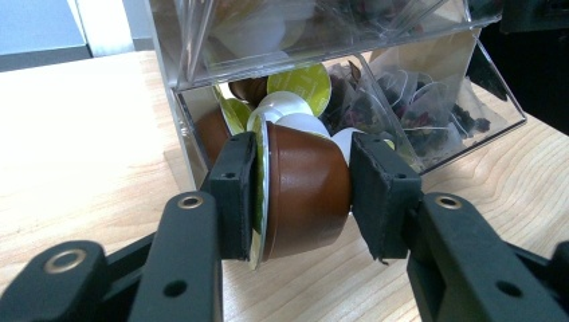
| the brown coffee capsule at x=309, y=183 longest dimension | 4.1 centimetres |
